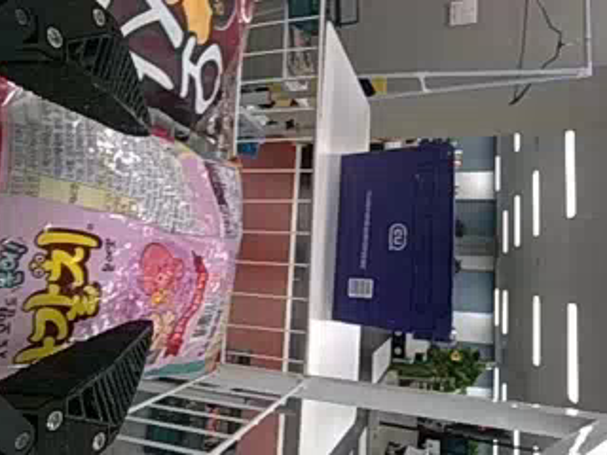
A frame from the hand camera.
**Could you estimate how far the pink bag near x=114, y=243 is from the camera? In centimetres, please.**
18.8 centimetres.

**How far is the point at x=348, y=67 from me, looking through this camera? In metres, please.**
1.330 metres.

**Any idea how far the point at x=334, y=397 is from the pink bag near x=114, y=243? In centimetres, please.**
21.0 centimetres.

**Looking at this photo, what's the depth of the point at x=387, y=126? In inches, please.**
95.7 inches.

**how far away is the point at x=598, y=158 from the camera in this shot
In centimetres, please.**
361.5 centimetres.

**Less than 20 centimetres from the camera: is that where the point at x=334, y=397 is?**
Nope.

